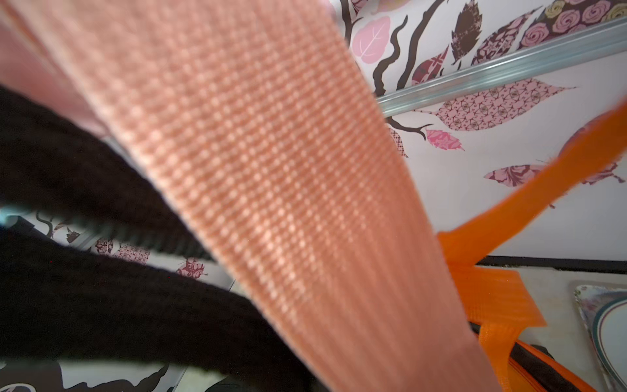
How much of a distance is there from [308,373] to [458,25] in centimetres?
43.6

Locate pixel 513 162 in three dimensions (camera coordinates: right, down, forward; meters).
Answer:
(0.397, -0.046, 0.418)

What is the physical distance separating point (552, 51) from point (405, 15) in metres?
0.195

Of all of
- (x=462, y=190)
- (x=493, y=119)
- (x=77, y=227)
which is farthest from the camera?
(x=462, y=190)

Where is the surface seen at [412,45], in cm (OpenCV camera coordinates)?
(17.2, -21.4, 35.2)

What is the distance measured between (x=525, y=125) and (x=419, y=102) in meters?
0.187

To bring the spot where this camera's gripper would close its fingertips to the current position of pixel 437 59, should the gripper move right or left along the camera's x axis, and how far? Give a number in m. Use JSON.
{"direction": "right", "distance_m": 0.211}

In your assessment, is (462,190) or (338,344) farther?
(462,190)

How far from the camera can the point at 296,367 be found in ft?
0.203

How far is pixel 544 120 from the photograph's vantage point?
0.363 metres

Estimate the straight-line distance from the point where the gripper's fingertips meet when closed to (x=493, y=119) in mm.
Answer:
469

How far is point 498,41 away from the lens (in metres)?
0.318

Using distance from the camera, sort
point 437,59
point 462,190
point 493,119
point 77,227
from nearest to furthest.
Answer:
point 77,227, point 437,59, point 493,119, point 462,190

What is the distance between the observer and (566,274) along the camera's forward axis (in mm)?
448

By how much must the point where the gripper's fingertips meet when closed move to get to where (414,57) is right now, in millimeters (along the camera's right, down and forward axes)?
(179, -251, 266)

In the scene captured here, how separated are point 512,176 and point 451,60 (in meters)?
0.261

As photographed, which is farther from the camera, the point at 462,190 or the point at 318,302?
the point at 462,190

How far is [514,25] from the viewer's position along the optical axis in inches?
11.90

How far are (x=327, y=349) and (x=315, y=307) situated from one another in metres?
0.010

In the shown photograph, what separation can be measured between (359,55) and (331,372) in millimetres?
427

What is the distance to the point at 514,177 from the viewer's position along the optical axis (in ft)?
1.427

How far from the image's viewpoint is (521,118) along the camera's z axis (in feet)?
1.218

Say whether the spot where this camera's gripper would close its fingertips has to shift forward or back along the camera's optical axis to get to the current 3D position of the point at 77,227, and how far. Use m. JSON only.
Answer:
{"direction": "back", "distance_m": 0.047}

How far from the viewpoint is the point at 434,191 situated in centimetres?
51.1

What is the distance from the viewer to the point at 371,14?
0.344 metres

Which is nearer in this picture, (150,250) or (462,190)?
(150,250)

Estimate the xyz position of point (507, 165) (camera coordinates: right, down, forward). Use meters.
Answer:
(0.393, -0.041, 0.425)
